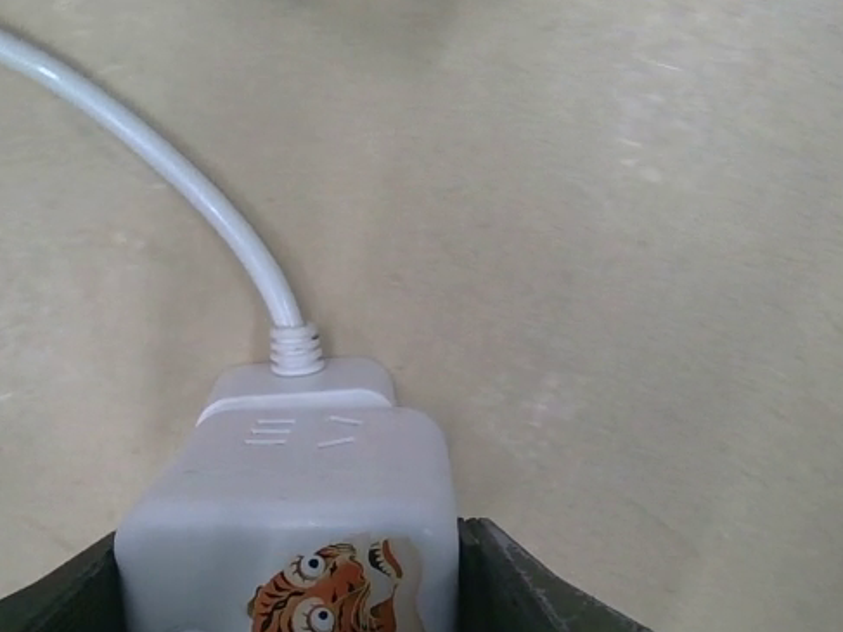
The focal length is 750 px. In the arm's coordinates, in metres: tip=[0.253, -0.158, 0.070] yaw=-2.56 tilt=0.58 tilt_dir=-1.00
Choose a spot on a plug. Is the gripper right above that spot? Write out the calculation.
Plug: pixel (286, 541)
Going straight down, the gripper lands at: (310, 531)
Gap right in the image ≈ -0.002 m
Gap up in the image ≈ 0.011 m
Image right, in the arm's axes = (cos(yaw), sin(yaw)) = (cos(-2.56), sin(-2.56)) = (-0.836, -0.549)
Image up, in the arm's axes = (-sin(yaw), cos(yaw)) = (0.549, -0.836)
Move = gap right · image right + gap up · image up = -0.002 · (-0.836, -0.549) + 0.011 · (0.549, -0.836) = (0.008, -0.008) m
Target = tip + move = (0.253, -0.158) + (0.008, -0.008) = (0.261, -0.166) m
Distance to move = √(0.008² + (-0.008)²) = 0.011 m
Lined up (within 0.02 m)? 0.011 < 0.02, so yes
